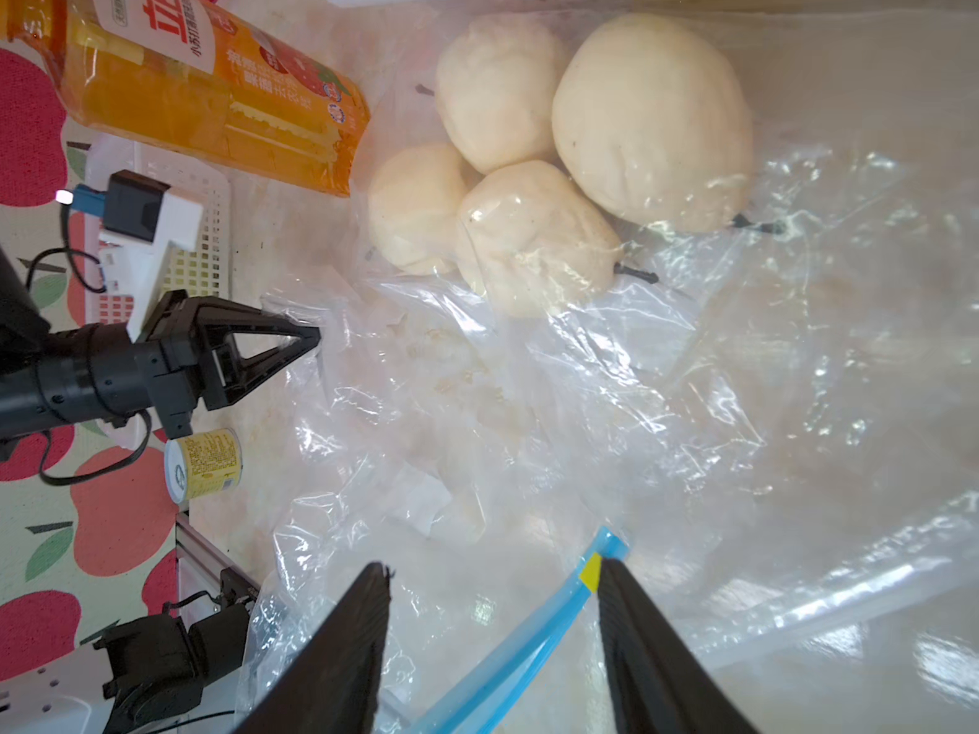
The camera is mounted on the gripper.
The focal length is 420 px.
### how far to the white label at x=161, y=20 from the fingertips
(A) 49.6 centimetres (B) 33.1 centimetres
B

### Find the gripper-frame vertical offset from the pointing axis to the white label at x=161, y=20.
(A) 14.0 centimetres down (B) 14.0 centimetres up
B

